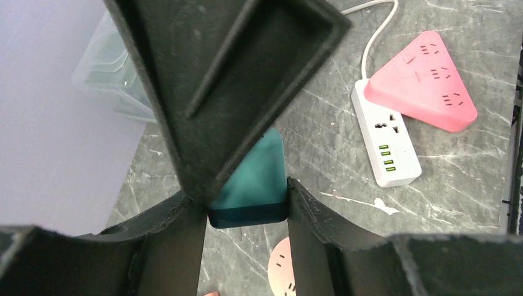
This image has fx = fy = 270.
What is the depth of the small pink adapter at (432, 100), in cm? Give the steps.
Real span ≈ 12.9 cm
Edge pixels: (394, 57), (459, 131)
Span in the image = √((459 − 394)² + (131 − 57)²) = 98 px
Depth = focal length × real span ÷ span in the image = 270 × 12.9 ÷ 98 = 35.5 cm
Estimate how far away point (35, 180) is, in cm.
51.1
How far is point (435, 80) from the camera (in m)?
0.349
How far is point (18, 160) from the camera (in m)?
0.487
